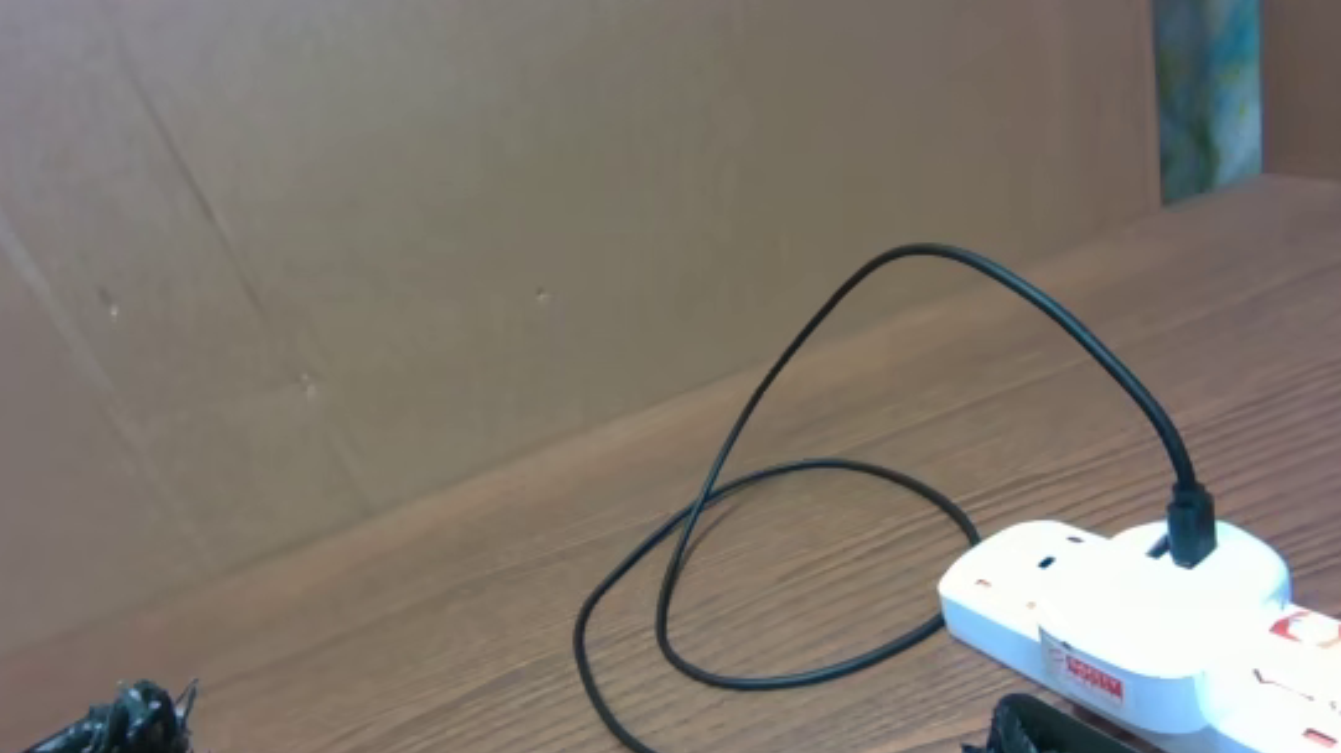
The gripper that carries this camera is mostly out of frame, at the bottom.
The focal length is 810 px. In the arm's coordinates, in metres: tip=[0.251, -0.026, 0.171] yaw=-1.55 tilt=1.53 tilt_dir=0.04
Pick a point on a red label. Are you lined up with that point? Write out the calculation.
Red label: at (1094, 677)
Where the gripper would land, going straight down: below the image
Gap right in the image ≈ 0.109 m
Gap up in the image ≈ 0.123 m
Image right, in the arm's axes = (cos(yaw), sin(yaw)) = (cos(-1.55), sin(-1.55)) = (0.021, -1.000)
Image up, in the arm's axes = (-sin(yaw), cos(yaw)) = (1.000, 0.021)
Move = gap right × image right + gap up × image up = 0.109 × (0.021, -1.000) + 0.123 × (1.000, 0.021) = (0.125, -0.106) m
Goal = tip + move = (0.251, -0.026) + (0.125, -0.106) = (0.376, -0.132) m
Length of the move = √(0.125² + (-0.106)²) = 0.164 m
Lined up (within 0.02 m)? 0.164 ≥ 0.02, so no
